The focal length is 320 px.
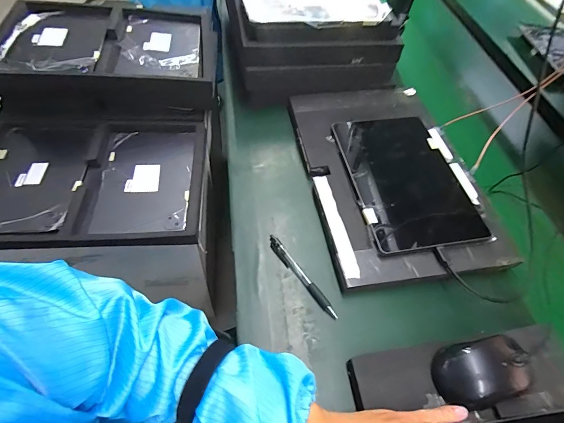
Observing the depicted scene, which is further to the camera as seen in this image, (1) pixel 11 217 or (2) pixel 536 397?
(1) pixel 11 217

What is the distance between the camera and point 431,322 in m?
0.411

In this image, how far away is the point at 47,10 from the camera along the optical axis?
703mm

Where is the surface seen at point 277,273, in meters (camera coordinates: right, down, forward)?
(-0.006, 0.085, 0.438)

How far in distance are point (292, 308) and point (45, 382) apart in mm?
261

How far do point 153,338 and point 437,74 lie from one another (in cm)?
195.3

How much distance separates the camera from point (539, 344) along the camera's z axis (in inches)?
15.29

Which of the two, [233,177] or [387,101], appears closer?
[233,177]

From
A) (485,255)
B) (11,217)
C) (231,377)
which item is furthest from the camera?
(11,217)

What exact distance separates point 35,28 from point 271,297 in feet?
2.507

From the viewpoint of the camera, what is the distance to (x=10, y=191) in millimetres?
579

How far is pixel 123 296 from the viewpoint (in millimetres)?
303

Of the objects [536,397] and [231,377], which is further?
[536,397]

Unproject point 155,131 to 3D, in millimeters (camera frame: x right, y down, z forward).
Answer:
(-276, -175, 699)

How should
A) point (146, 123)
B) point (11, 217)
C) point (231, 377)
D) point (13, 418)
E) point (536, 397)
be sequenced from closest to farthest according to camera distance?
point (13, 418), point (231, 377), point (536, 397), point (11, 217), point (146, 123)

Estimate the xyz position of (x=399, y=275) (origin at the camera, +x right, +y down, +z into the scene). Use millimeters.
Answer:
(155, 85, 424)

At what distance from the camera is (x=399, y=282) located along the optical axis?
1.392 feet

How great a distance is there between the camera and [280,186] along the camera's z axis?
0.527m

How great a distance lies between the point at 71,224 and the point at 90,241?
6.0cm

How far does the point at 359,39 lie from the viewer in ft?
1.888

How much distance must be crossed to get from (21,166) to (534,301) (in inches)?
33.55

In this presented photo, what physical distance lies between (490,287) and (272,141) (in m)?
0.405

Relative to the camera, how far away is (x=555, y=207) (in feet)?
2.309
